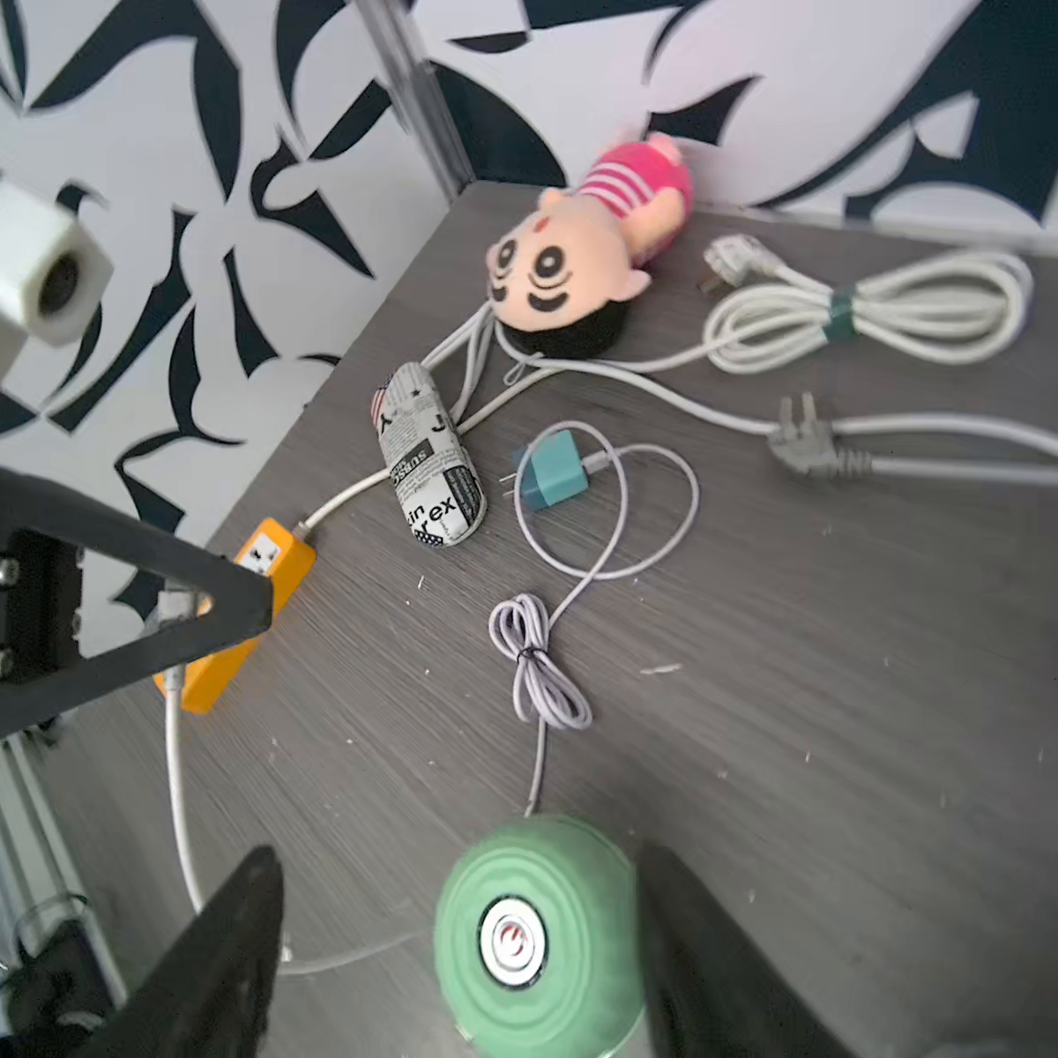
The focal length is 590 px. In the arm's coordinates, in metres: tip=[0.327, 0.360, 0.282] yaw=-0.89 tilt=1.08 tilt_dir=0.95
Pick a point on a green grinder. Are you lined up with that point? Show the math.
Green grinder: at (531, 924)
Spot straight below the gripper: (701, 912)
Error right in the image ≈ -0.049 m
Error up in the image ≈ -0.007 m
Image right, in the arm's axes = (cos(yaw), sin(yaw)) = (cos(-0.89), sin(-0.89)) = (0.629, -0.777)
Image up, in the arm's axes = (-sin(yaw), cos(yaw)) = (0.777, 0.629)
Move = error right × image right + error up × image up = -0.049 × (0.629, -0.777) + (-0.007) × (0.777, 0.629) = (-0.036, 0.034) m
New position = tip + move = (0.327, 0.360) + (-0.036, 0.034) = (0.291, 0.394) m
Distance to move = √((-0.036)² + 0.034²) = 0.050 m
Lined up (within 0.02 m)? 0.050 ≥ 0.02, so no
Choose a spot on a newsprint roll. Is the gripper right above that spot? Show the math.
Newsprint roll: at (428, 457)
Spot straight below the gripper: (701, 912)
Error right in the image ≈ -0.140 m
Error up in the image ≈ 0.274 m
Image right, in the arm's axes = (cos(yaw), sin(yaw)) = (cos(-0.89), sin(-0.89)) = (0.629, -0.777)
Image up, in the arm's axes = (-sin(yaw), cos(yaw)) = (0.777, 0.629)
Move = error right × image right + error up × image up = -0.140 × (0.629, -0.777) + 0.274 × (0.777, 0.629) = (0.125, 0.281) m
New position = tip + move = (0.327, 0.360) + (0.125, 0.281) = (0.452, 0.641) m
Distance to move = √(0.125² + 0.281²) = 0.308 m
Lined up (within 0.02 m)? 0.308 ≥ 0.02, so no
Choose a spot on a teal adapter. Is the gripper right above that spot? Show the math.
Teal adapter: at (547, 471)
Spot straight below the gripper: (701, 912)
Error right in the image ≈ -0.053 m
Error up in the image ≈ 0.246 m
Image right, in the arm's axes = (cos(yaw), sin(yaw)) = (cos(-0.89), sin(-0.89)) = (0.629, -0.777)
Image up, in the arm's axes = (-sin(yaw), cos(yaw)) = (0.777, 0.629)
Move = error right × image right + error up × image up = -0.053 × (0.629, -0.777) + 0.246 × (0.777, 0.629) = (0.158, 0.196) m
New position = tip + move = (0.327, 0.360) + (0.158, 0.196) = (0.485, 0.556) m
Distance to move = √(0.158² + 0.196²) = 0.252 m
Lined up (within 0.02 m)? 0.252 ≥ 0.02, so no
